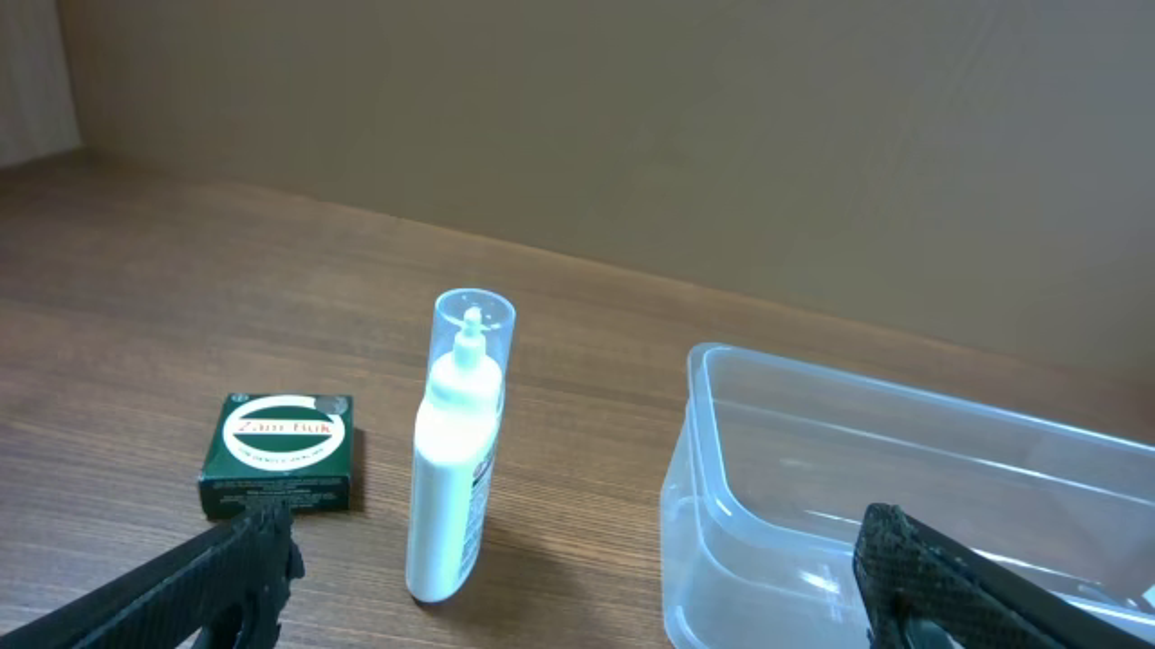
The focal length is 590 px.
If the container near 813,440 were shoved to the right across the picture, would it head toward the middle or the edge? the edge
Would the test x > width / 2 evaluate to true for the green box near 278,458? no
